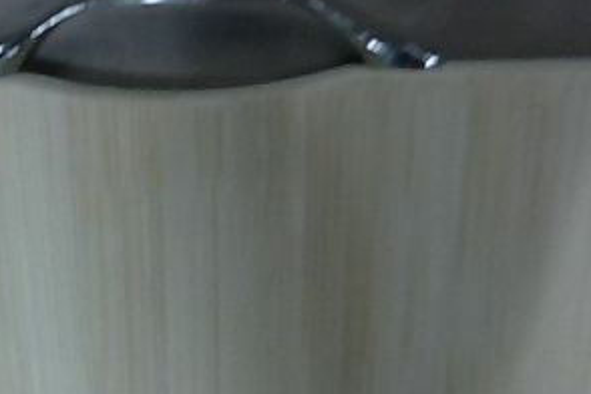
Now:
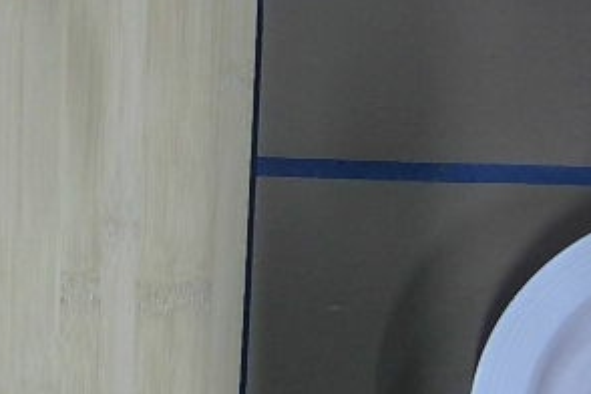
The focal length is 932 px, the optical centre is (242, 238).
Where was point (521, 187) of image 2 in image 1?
out of view
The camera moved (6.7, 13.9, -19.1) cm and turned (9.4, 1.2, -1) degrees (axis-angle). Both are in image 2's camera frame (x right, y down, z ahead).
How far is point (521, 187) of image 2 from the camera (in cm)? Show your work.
In image 1: out of view, so can't triangulate
Depth by eye ≈ 49.0 cm
